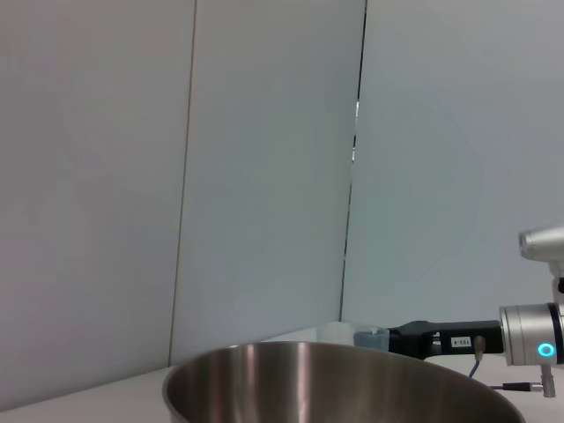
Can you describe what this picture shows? A shiny metal bowl sits in the foreground in front of tall pale panels, with part of a black and silver robot arm with a glowing blue ring on the right.
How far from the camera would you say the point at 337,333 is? 0.872 meters.
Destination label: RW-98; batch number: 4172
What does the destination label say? RW-98
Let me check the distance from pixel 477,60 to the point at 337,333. 0.483 meters.
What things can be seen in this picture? Metal bowl, robot arm, white panels, white surface, cables
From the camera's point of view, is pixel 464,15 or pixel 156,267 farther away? Pixel 464,15.
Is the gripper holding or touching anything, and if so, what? It isn't clear from this view whether the gripper is holding or touching anything.
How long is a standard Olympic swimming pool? 50 metres
